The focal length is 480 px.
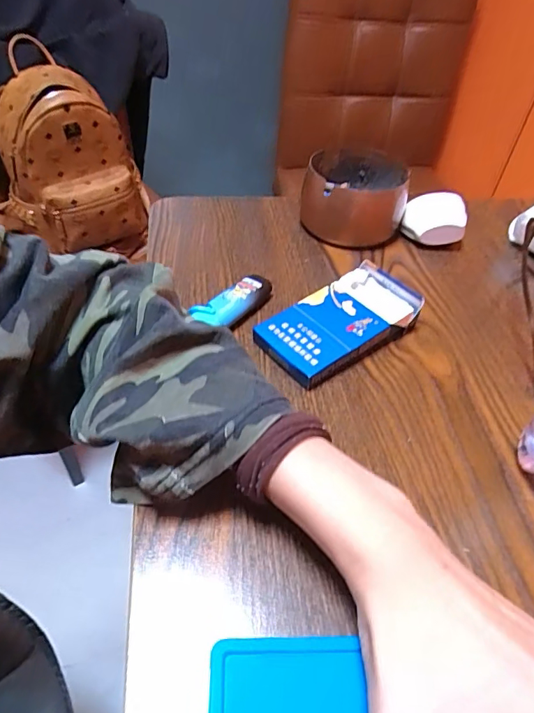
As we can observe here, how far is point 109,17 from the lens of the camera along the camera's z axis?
0.994 meters

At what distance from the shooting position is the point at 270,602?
207 millimetres

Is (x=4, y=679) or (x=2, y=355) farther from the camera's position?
(x=4, y=679)

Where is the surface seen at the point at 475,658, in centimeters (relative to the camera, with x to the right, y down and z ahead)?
(7.2, 10.4, 15.8)

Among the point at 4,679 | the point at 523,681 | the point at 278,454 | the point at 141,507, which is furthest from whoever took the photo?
the point at 4,679

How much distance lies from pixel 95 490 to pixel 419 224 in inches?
36.86

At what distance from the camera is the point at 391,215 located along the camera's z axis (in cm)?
40.5

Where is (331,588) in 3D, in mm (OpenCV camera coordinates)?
(30, 107, 213)

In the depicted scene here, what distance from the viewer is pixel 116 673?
32.74 inches

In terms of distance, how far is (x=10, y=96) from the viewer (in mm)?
760

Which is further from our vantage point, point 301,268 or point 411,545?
point 301,268

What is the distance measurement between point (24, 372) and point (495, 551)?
0.835 ft

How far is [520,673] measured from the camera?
154 mm

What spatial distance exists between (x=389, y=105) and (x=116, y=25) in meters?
0.634

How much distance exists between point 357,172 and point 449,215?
3.71 inches

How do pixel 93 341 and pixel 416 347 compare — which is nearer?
pixel 93 341

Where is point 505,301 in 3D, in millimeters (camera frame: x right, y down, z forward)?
(191, -42, 392)

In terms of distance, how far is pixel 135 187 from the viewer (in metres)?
0.885

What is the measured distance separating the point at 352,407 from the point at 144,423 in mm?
136

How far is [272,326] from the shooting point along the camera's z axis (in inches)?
12.55

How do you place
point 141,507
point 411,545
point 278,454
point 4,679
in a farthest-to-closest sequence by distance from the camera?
point 4,679
point 141,507
point 278,454
point 411,545

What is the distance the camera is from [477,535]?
9.38 inches

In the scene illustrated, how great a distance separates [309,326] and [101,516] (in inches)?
35.33
